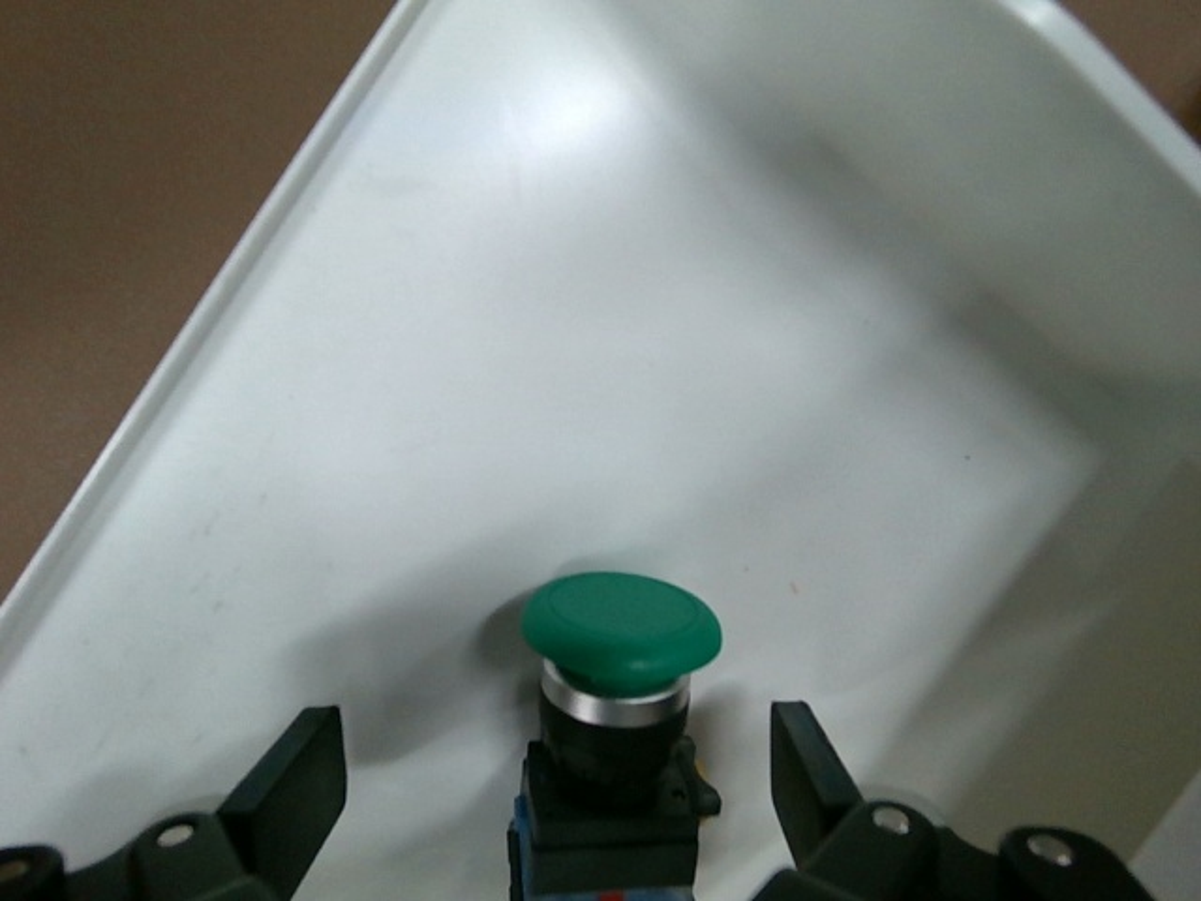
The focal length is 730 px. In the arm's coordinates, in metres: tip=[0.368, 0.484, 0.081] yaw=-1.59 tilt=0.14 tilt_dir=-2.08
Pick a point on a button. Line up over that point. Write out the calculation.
Button: pixel (622, 648)
Where the gripper would land: (557, 717)
Gap right in the image ≈ 0.011 m
Gap up in the image ≈ 0.026 m
Image right, in the arm's axes = (cos(yaw), sin(yaw)) = (cos(-1.59), sin(-1.59)) = (-0.019, -1.000)
Image up, in the arm's axes = (-sin(yaw), cos(yaw)) = (1.000, -0.019)
Move = gap right × image right + gap up × image up = 0.011 × (-0.019, -1.000) + 0.026 × (1.000, -0.019) = (0.026, -0.011) m
Target = tip + move = (0.368, 0.484) + (0.026, -0.011) = (0.394, 0.473) m
Distance to move = √(0.026² + (-0.011)²) = 0.028 m
Lined up before moving (within 0.02 m)? 0.028 ≥ 0.02, so no
